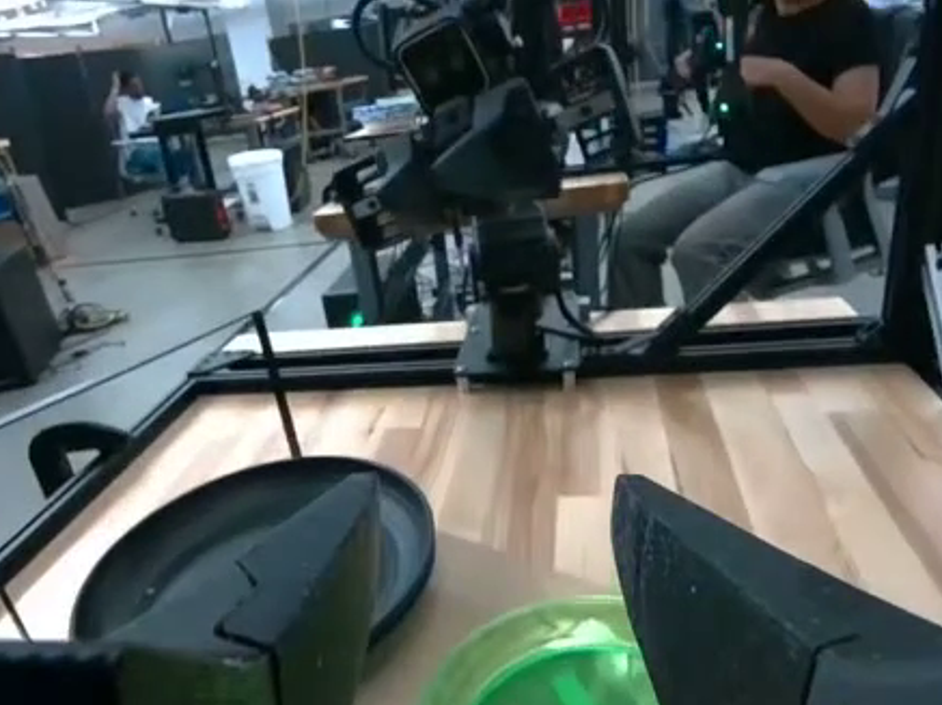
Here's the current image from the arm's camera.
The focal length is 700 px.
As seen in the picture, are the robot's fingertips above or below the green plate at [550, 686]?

Above.

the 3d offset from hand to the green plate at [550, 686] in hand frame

Right 1.6 in / down 7.5 in / forward 6.4 in.

